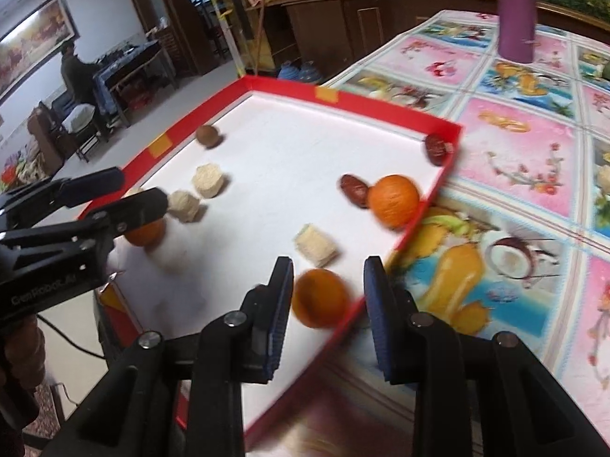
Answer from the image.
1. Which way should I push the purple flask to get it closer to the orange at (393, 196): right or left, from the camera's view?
Left
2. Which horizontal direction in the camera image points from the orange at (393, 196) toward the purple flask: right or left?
Right
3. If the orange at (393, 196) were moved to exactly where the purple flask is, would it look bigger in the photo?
No
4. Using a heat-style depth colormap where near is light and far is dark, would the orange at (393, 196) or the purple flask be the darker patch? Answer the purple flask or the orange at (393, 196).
The purple flask
